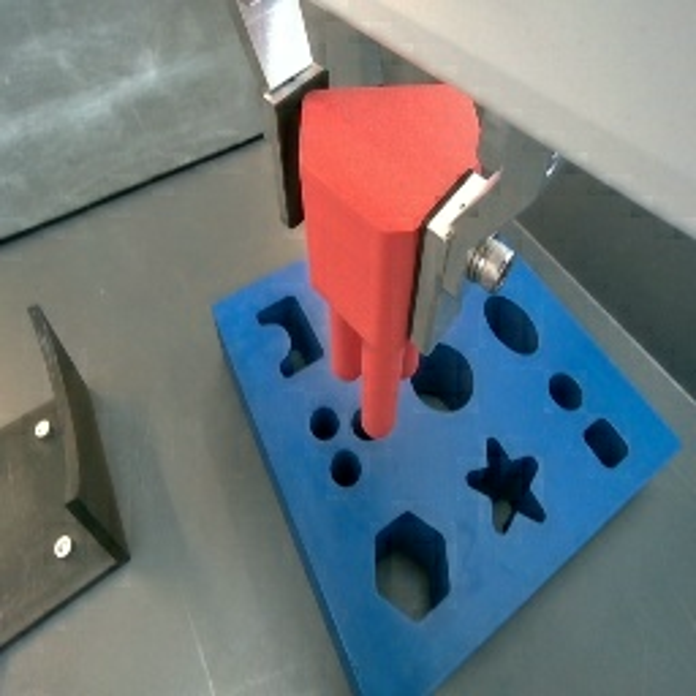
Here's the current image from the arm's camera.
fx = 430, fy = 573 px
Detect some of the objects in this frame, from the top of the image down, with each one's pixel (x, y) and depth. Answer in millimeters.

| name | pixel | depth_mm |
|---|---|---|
| blue shape sorting board | [509, 447] | 259 |
| black metal bracket | [61, 528] | 273 |

